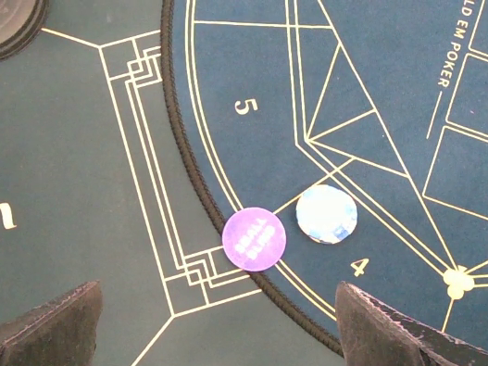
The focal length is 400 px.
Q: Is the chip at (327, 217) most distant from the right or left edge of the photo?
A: Left
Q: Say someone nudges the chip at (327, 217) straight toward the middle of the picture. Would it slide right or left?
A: Left
